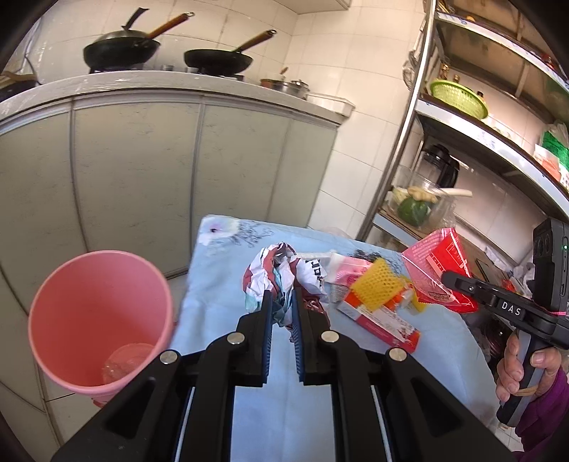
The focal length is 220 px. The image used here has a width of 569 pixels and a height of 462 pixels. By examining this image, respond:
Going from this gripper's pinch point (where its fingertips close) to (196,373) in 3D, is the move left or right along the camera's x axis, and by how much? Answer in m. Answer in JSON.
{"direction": "left", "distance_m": 0.032}

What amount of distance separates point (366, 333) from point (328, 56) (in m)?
1.39

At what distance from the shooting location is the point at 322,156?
1103 mm

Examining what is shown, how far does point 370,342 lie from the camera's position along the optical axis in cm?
27.1

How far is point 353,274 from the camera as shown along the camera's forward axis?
13.17 inches

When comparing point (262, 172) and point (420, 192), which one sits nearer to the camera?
point (420, 192)

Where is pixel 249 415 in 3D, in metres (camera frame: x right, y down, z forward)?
(-0.032, 0.167, 0.160)

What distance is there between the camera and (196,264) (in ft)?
1.08

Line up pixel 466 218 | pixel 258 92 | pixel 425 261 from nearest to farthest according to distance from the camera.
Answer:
1. pixel 425 261
2. pixel 258 92
3. pixel 466 218

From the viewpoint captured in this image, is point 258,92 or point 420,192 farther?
point 258,92

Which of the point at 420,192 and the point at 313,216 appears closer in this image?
the point at 420,192

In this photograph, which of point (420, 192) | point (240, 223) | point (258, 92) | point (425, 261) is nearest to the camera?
point (425, 261)

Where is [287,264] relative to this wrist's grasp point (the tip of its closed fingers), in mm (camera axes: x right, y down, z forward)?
(3, -19, 11)

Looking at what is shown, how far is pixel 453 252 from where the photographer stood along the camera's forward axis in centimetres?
18.5

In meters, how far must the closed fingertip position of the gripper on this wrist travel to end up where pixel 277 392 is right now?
0.14

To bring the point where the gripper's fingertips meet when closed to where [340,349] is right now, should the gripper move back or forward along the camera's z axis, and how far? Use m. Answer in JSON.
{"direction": "back", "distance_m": 0.060}

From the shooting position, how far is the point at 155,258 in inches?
28.43

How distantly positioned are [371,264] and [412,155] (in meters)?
0.80

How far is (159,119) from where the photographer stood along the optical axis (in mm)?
473

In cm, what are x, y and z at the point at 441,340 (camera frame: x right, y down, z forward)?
(28.4, 17.9, 28.8)

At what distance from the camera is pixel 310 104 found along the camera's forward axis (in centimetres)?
81.2

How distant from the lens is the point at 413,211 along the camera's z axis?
0.58 meters

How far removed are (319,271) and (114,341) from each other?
0.42m

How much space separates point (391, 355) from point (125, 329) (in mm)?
445

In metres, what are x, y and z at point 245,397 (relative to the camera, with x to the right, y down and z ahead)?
(-0.037, 0.155, 0.176)

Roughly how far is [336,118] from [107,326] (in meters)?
1.22

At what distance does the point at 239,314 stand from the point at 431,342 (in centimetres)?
32.1
